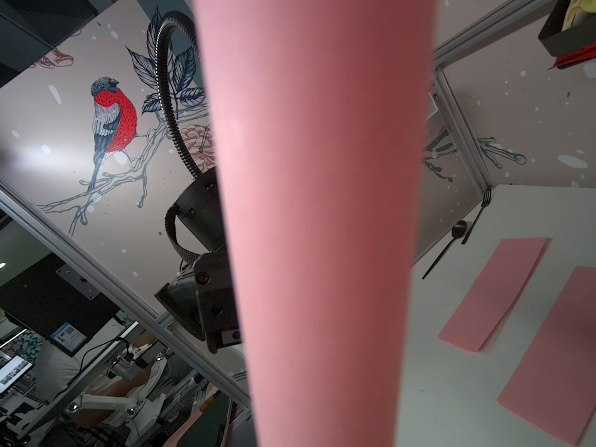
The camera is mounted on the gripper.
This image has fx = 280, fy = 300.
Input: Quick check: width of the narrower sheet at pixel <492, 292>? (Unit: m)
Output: Approx. 0.096 m.
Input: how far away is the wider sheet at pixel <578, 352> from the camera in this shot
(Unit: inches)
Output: Approx. 17.2 in.
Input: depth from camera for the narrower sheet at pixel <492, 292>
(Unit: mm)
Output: Approx. 613 mm.
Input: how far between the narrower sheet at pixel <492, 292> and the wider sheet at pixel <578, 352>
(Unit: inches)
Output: Approx. 7.5 in.
